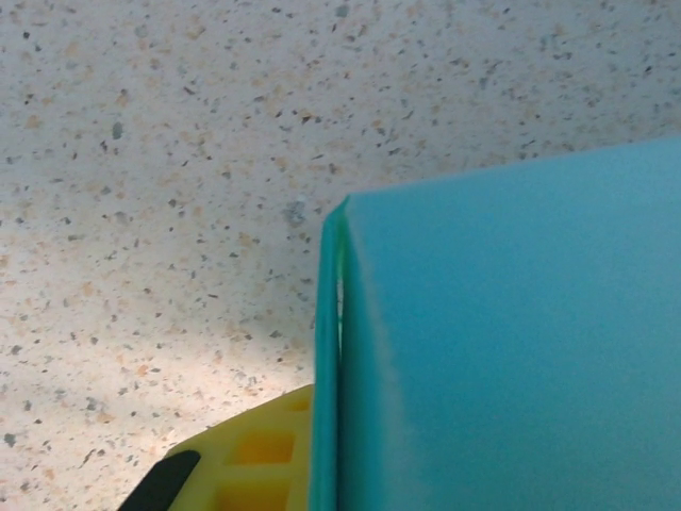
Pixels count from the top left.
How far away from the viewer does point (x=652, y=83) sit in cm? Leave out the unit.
14.9
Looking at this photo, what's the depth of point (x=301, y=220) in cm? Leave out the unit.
13.9
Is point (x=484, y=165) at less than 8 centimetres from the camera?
no
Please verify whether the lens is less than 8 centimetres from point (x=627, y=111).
no
